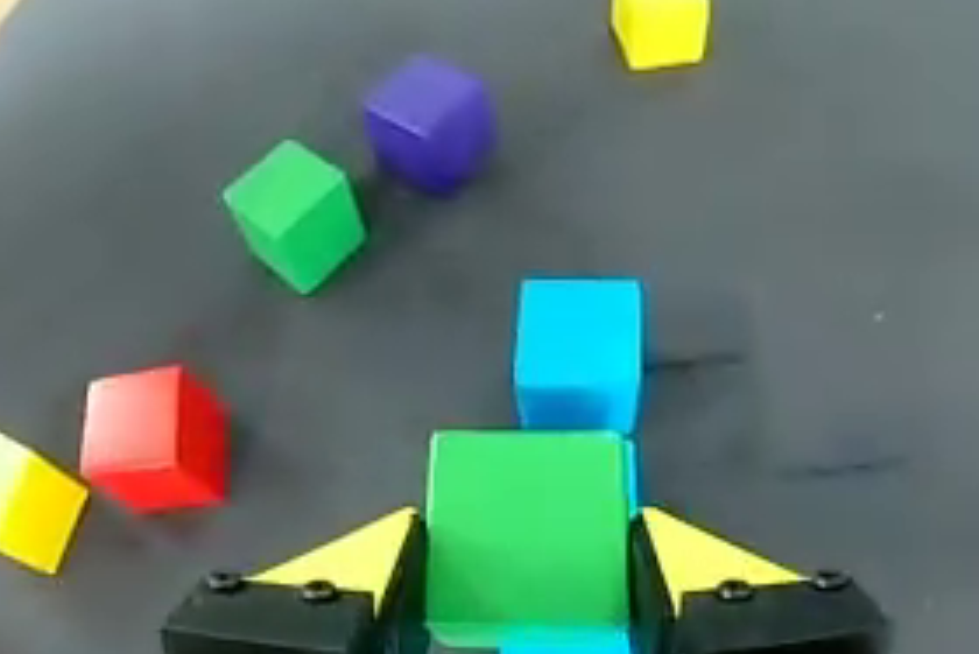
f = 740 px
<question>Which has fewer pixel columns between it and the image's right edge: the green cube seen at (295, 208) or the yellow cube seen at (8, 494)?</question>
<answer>The green cube</answer>
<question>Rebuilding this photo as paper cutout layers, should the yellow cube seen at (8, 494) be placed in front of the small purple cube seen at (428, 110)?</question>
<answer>Yes</answer>
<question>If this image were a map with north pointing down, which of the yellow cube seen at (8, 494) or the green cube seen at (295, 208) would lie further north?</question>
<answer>The yellow cube</answer>
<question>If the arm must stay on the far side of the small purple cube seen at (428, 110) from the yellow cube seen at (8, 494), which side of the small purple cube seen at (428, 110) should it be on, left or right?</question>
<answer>Right</answer>
